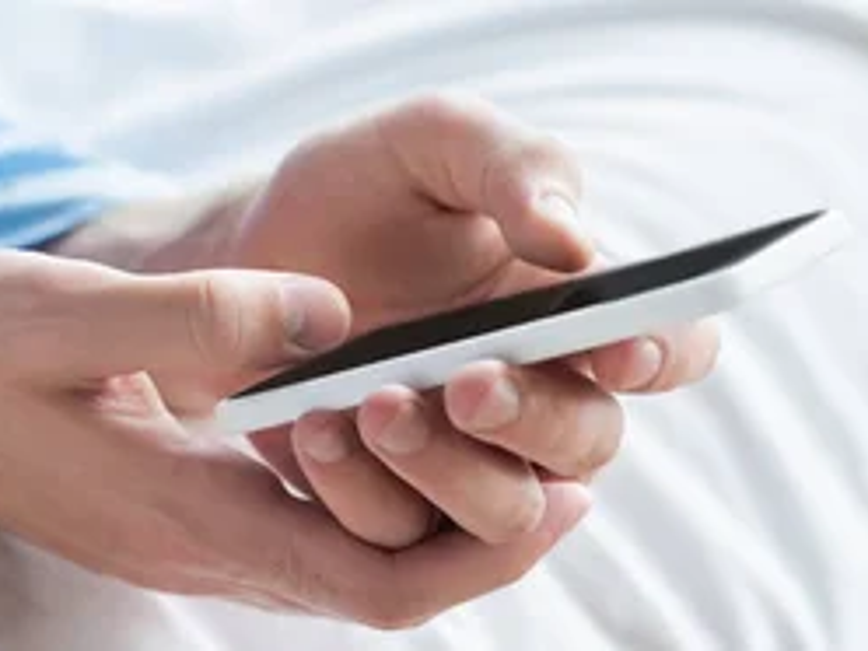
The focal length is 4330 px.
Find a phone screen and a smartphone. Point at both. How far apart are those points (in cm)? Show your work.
Phone screen: pixel (533, 302), depth: about 91.0 cm
Smartphone: pixel (540, 323), depth: about 88.1 cm
Difference in the image plane: about 0.5 cm
Depth difference = 91.0 - 88.1 = 2.9 cm
Distance = sqrt(difference in the image plane^2 + depth difference^2) = sqrt(0.5^2 + 2.9^2) = 2.9 cm
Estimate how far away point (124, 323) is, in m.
0.969
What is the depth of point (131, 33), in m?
1.310
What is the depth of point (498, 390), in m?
0.908
